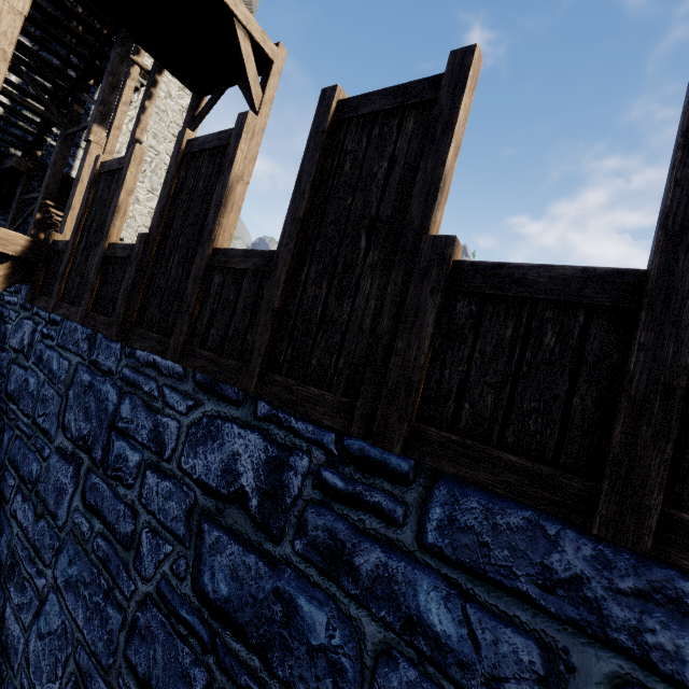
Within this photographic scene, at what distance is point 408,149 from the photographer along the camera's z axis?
2.03m

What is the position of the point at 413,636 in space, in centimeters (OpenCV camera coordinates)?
(32, 133, 157)

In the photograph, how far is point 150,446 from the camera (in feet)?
9.62

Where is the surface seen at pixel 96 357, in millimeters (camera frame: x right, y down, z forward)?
(-2714, 147, 3768)

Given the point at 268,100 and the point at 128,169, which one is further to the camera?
the point at 268,100

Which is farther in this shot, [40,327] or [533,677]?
[40,327]

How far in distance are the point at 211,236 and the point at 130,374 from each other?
62.5 inches

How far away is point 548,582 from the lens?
1.35 meters

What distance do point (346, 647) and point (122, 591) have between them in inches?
83.6

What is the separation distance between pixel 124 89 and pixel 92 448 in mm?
13881

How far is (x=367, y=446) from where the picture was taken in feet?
6.13

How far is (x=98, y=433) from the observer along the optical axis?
11.3 ft

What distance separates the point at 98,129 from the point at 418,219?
30.6 ft

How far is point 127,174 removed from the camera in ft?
13.2

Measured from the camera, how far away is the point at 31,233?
352 inches

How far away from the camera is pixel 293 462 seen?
2109mm

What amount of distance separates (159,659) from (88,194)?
518 centimetres

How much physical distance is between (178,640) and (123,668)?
719 millimetres

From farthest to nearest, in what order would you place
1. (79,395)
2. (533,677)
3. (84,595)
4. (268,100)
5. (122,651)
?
1. (268,100)
2. (79,395)
3. (84,595)
4. (122,651)
5. (533,677)

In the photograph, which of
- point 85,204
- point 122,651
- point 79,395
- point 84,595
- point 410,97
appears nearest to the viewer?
point 410,97

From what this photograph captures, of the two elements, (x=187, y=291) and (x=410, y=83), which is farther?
(x=187, y=291)

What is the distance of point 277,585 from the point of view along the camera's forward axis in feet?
6.58

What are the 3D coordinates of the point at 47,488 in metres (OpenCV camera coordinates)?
(-3.27, 1.59, 3.80)
